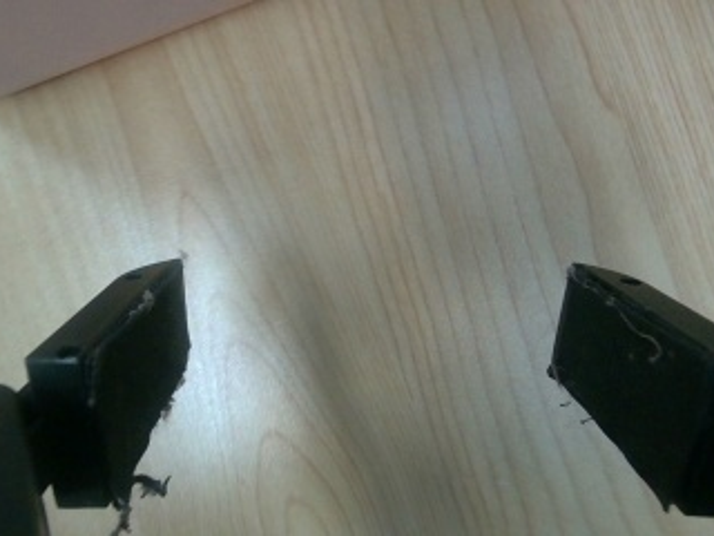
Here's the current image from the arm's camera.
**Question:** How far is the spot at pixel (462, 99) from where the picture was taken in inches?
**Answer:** Approx. 5.8 inches.

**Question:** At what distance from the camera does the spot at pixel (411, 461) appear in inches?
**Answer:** Approx. 5.8 inches.

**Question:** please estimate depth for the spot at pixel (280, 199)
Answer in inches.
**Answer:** Approx. 5.6 inches.

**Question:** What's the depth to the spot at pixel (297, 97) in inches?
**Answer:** Approx. 5.6 inches.

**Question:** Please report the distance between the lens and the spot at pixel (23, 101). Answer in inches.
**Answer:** Approx. 5.4 inches.

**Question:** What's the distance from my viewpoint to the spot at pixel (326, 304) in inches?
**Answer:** Approx. 5.7 inches.

